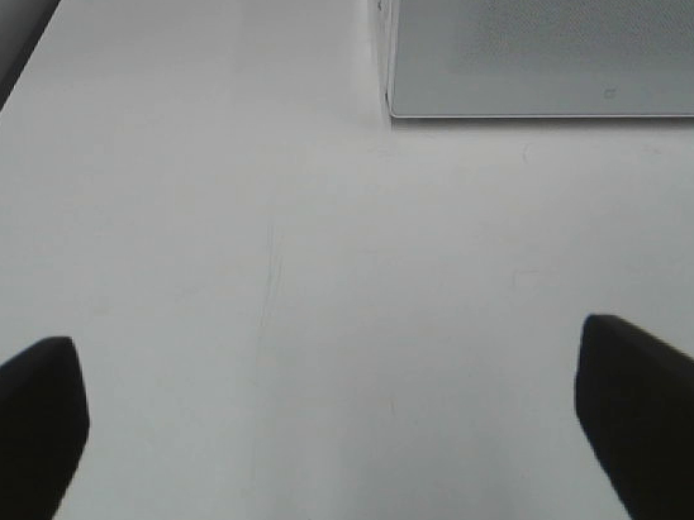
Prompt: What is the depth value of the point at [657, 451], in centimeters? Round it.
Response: roughly 10 cm

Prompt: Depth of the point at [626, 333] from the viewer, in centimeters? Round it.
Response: roughly 11 cm

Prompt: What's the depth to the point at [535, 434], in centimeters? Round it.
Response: roughly 38 cm

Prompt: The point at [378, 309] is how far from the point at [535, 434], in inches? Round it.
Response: roughly 5 in

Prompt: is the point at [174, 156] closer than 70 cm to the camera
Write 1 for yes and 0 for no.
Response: 1

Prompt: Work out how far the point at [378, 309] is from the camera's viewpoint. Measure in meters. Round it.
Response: roughly 0.43 m

